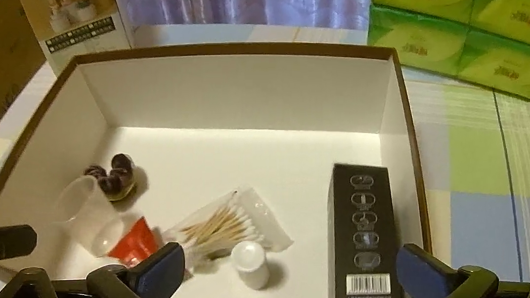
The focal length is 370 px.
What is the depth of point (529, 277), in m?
0.292
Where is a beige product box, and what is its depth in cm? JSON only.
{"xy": [75, 8], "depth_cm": 41.8}
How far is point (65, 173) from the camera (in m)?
0.347
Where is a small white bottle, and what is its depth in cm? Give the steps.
Pixel: (250, 263)
Edge pixels: (237, 273), (266, 258)
Size in pixels = √((266 - 237)² + (273 - 258)²) = 33 px
Real size ≈ 2.5 cm
Depth = focal length · real size / size in pixels = 370 · 2.5 / 33 = 28.0 cm
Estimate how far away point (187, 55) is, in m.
0.344
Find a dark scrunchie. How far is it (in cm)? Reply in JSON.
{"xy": [117, 174], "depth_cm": 34.8}
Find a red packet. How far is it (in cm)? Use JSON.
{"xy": [134, 240], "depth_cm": 31.0}
